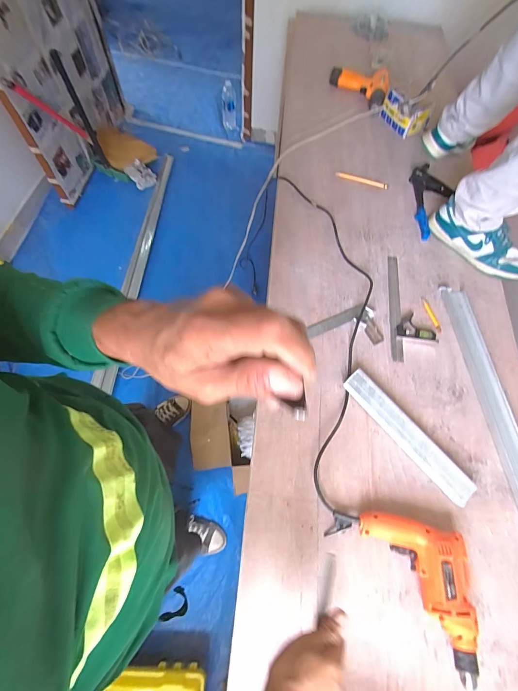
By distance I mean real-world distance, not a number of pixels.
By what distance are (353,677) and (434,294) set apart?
2.536 feet

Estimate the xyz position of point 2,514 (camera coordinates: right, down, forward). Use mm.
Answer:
(-151, 99, 195)

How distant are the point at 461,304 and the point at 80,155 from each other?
1910mm

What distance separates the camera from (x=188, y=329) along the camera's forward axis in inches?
7.80

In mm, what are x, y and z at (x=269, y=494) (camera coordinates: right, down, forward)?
(21, 284, 632)

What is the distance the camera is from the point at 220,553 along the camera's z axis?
118.5 centimetres

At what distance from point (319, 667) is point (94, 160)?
2.174 m

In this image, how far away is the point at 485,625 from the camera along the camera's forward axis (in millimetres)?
568

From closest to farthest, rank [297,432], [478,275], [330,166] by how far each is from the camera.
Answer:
[297,432] < [478,275] < [330,166]

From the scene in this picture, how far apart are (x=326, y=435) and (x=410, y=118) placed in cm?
94.3

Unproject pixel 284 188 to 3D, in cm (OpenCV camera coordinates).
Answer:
(7.3, -45.2, 95.1)

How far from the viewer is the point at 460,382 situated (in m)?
0.736

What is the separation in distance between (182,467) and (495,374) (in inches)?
41.12

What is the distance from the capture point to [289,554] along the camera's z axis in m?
0.603

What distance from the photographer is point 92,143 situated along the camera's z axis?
1.726m

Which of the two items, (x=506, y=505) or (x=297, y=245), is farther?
(x=297, y=245)

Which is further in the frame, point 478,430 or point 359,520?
point 478,430

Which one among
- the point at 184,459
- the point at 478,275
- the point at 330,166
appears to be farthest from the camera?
the point at 184,459

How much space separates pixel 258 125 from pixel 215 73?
0.702 meters

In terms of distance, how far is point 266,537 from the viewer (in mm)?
618

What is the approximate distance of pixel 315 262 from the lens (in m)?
0.844

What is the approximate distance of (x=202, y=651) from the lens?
106.8 centimetres
